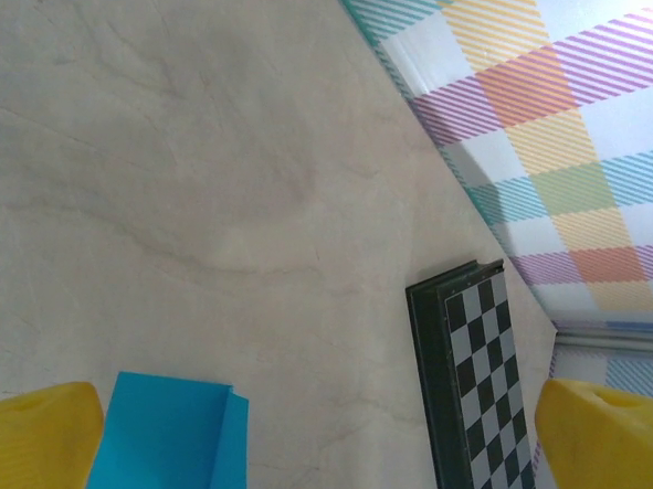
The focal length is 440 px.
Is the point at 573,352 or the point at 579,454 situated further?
the point at 573,352

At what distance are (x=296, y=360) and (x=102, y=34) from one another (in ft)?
1.005

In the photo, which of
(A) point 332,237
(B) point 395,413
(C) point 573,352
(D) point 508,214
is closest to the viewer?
(A) point 332,237

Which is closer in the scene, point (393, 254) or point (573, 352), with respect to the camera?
point (393, 254)

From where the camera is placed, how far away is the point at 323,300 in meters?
0.430

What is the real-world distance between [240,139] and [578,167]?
0.451 m

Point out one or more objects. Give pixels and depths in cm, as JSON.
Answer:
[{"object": "board", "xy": [487, 383], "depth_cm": 56.7}, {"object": "paper", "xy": [171, 438], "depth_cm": 31.3}]

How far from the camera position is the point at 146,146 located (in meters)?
0.318

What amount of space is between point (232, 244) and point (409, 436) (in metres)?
0.321

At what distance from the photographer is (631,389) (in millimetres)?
779

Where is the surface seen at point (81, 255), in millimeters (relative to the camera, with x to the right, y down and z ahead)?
(-163, 7, 282)

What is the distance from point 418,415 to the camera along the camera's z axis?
1.723 ft

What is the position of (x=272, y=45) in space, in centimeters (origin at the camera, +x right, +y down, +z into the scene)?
(-5.2, -19.0, 41.1)

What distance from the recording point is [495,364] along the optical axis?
585mm

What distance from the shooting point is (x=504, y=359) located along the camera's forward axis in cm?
60.5

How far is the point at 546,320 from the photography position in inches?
32.91

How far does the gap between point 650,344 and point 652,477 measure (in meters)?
0.898

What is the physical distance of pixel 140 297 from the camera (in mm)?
307
